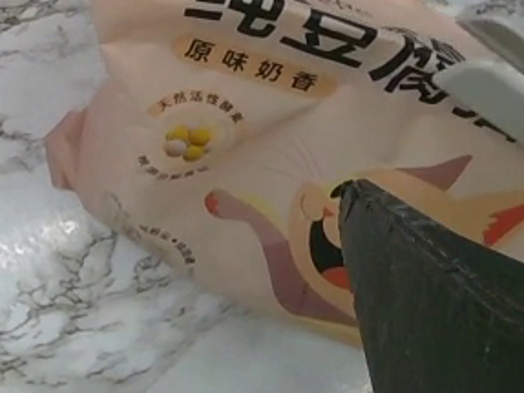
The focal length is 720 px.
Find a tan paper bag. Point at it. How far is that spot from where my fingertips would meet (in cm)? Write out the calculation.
Where the fingertips would meet: at (134, 196), depth ≈ 14.9 cm
Tan paper bag: at (272, 59), depth ≈ 22.2 cm
Ahead = object depth - fingertip depth = 22.2 - 14.9 = 7.3 cm
Right of the fingertips ≈ 4.0 cm
Down from the fingertips ≈ -3.3 cm
Distance = √(ahead² + right² + down²) = √(7.3² + 4.0² + (-3.3)²) = 9.0 cm
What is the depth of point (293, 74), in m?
0.226
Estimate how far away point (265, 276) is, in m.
0.279
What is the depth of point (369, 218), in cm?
13.0
